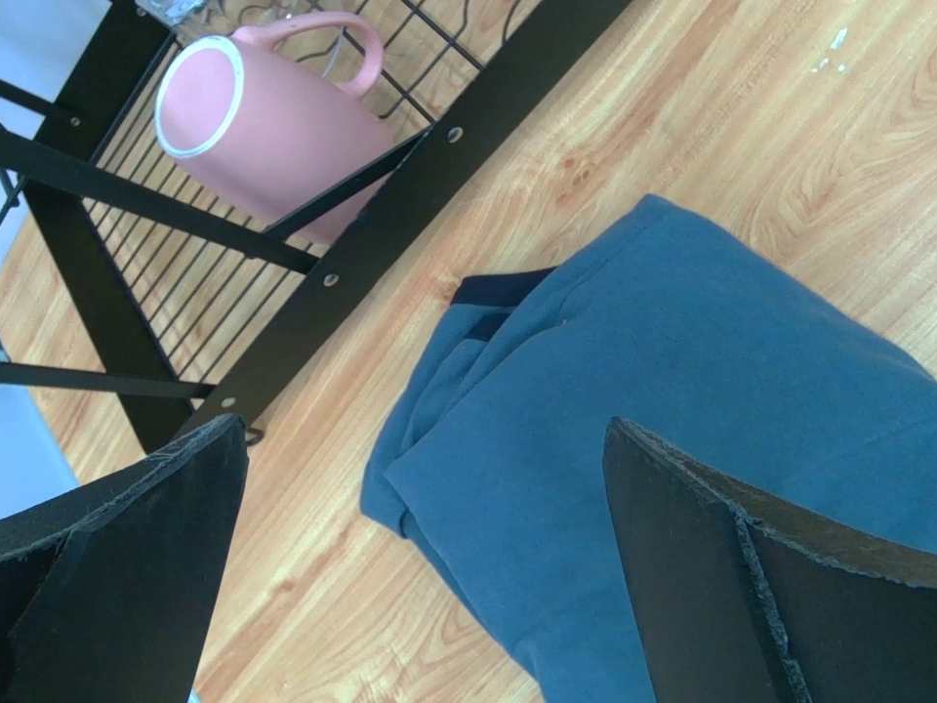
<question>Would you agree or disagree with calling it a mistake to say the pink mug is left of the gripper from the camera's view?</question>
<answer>disagree</answer>
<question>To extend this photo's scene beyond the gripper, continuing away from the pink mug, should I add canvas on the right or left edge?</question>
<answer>right</answer>
